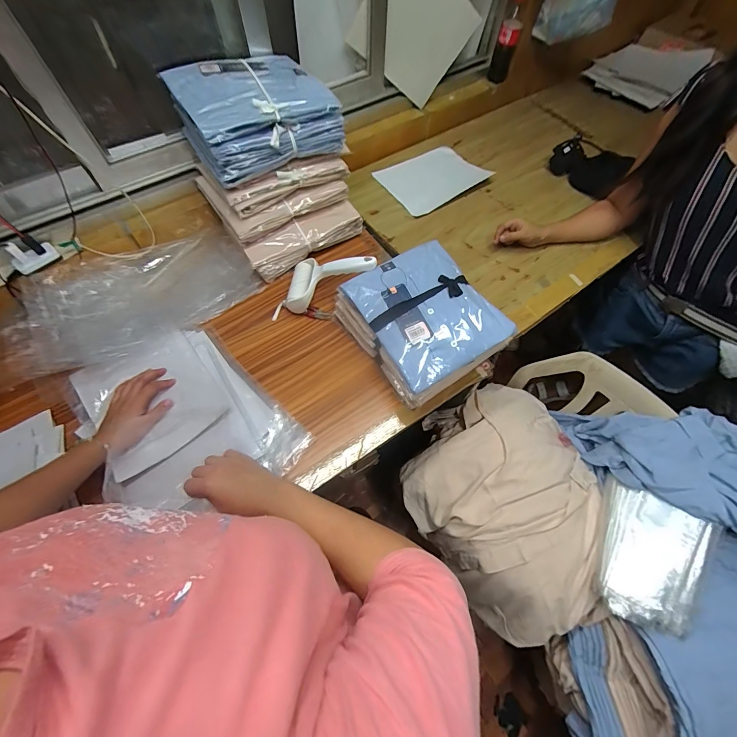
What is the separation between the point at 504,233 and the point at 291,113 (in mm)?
486

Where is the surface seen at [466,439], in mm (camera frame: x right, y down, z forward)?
(224, 162, 780)

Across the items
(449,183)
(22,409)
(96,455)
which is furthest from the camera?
(449,183)

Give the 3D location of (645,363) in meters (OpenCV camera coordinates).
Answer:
(0.768, -0.013, 0.950)

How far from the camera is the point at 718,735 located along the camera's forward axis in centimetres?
58.5

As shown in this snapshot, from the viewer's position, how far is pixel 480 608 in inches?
32.72

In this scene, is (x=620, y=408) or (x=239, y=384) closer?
(x=239, y=384)

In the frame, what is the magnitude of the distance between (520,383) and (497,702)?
1066mm

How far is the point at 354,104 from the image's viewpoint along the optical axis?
868 millimetres

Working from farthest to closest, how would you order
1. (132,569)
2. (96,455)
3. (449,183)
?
(449,183) > (96,455) > (132,569)

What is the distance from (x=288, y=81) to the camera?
2.066 ft

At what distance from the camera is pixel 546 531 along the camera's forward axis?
2.293 ft

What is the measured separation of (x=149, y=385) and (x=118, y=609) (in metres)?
0.48

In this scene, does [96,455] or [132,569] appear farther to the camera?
[96,455]

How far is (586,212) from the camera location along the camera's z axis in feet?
2.49

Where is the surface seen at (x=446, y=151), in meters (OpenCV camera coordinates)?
(0.217, -0.605, 0.957)

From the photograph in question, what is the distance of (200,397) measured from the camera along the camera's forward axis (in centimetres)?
61.1

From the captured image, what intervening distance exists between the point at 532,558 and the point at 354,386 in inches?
19.74

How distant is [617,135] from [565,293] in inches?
28.55

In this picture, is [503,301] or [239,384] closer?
[239,384]

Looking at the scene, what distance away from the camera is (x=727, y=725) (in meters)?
0.59

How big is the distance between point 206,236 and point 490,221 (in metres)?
0.67

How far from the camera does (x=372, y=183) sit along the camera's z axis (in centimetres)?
89.9
